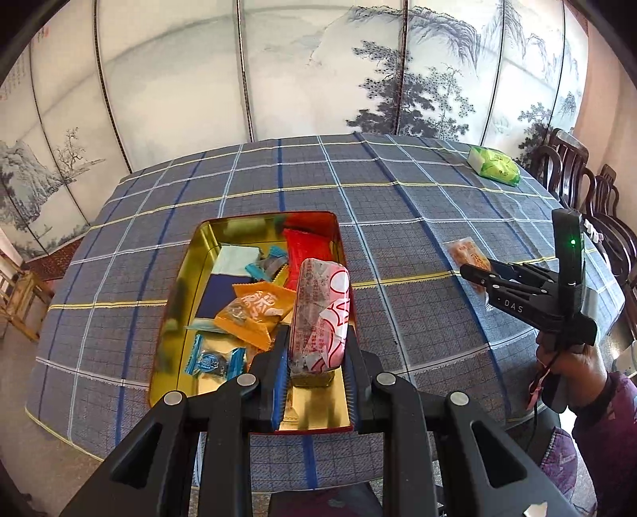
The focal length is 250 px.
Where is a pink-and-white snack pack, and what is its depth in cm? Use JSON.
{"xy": [320, 318], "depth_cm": 10.5}
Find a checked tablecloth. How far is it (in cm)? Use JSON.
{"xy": [418, 222], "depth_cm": 35.4}
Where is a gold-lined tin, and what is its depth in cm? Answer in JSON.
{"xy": [177, 318], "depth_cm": 22.2}
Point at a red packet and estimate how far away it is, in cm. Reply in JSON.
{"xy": [308, 248], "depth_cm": 28.4}
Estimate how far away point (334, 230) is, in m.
0.295
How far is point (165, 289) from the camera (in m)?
0.278
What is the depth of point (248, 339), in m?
0.205
